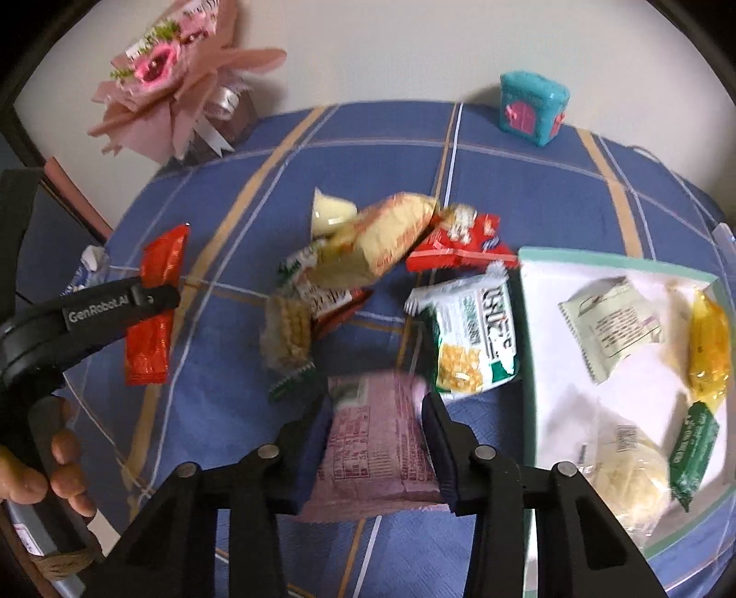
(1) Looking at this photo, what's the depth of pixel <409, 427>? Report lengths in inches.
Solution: about 4 in
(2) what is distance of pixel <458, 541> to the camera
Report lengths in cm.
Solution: about 13 cm
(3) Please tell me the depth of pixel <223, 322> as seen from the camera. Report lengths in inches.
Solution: about 9 in
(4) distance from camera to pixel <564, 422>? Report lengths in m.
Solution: about 0.15 m
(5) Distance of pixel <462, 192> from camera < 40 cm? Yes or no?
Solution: yes
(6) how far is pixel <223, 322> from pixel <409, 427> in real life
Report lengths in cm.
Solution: about 19 cm
